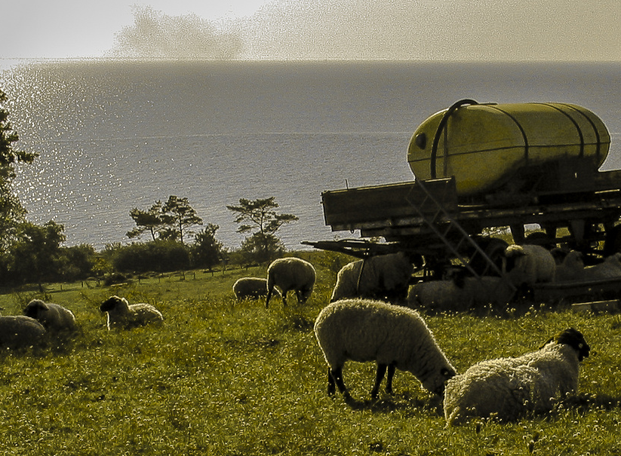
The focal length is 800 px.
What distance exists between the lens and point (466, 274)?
2061 cm

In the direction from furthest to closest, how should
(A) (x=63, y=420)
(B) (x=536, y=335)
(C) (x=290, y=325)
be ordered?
1. (C) (x=290, y=325)
2. (B) (x=536, y=335)
3. (A) (x=63, y=420)

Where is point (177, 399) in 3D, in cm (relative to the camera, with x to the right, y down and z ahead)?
(-214, 277, 1301)

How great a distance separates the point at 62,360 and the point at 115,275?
2519 inches

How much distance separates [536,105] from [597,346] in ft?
31.7

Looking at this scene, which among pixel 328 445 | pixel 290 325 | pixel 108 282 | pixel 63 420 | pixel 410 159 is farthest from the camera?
pixel 108 282

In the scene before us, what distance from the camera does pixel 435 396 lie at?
39.4 feet

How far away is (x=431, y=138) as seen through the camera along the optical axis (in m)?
22.1

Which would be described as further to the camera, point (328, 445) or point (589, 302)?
point (589, 302)

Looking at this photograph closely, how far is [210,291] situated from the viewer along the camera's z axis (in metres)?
54.6

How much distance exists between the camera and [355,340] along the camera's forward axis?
12.1 m

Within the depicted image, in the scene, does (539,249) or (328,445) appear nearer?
(328,445)

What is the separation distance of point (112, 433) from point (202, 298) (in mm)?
32497

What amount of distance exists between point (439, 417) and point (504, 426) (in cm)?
115

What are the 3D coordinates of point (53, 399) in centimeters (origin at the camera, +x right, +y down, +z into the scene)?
(-434, 290, 1365)

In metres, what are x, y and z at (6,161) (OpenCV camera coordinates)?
(-8.72, -1.91, 22.99)

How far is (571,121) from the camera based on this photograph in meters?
22.4

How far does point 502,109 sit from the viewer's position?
21.3 metres

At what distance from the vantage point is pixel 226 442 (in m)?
10.3

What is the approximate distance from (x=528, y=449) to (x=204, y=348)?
9538 mm

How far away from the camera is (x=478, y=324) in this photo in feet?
56.6

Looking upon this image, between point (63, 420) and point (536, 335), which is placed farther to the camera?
point (536, 335)

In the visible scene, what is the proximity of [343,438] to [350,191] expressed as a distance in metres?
10.0
